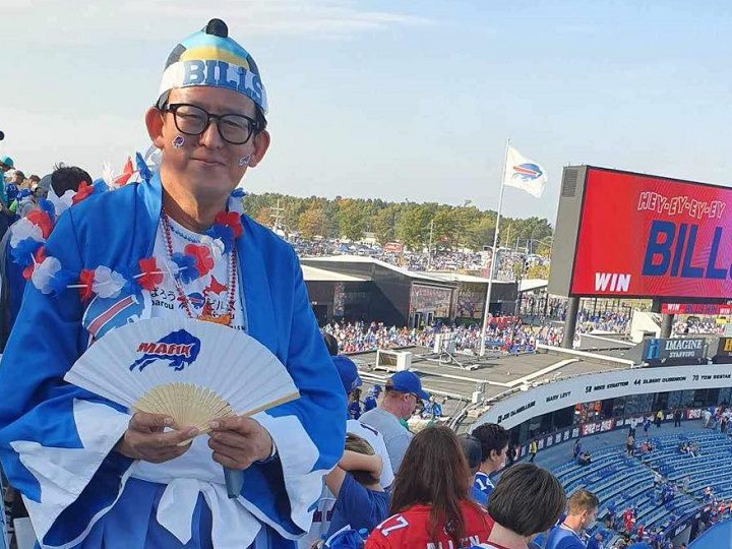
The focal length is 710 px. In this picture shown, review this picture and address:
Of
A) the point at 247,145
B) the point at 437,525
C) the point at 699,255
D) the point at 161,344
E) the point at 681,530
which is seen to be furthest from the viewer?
the point at 699,255

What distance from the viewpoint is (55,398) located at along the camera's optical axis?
1561 mm

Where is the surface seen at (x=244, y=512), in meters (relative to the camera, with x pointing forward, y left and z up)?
(1.70, 0.29, -0.56)

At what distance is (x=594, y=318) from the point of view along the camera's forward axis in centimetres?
4478

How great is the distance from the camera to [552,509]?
264cm

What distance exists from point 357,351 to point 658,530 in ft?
37.0

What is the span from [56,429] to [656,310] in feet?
88.7

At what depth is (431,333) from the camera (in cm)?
2931

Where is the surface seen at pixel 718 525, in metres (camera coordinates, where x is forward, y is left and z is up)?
(16.09, -8.12, -5.78)

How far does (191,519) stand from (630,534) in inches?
776

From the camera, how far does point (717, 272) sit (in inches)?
1071

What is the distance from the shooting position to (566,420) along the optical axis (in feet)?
87.0

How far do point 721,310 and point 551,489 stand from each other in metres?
28.8

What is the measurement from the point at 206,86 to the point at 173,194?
0.28 metres

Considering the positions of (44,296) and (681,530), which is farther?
(681,530)

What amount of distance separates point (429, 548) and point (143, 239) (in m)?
1.58

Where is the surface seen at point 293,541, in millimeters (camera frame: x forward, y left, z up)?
(1812, 182, -673)

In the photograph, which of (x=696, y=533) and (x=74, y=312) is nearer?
(x=74, y=312)

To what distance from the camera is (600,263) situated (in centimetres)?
2369

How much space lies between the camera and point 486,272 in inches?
1989

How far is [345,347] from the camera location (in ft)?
83.9

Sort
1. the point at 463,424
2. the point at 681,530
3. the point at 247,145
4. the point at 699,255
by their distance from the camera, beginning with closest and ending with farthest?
the point at 247,145
the point at 463,424
the point at 681,530
the point at 699,255
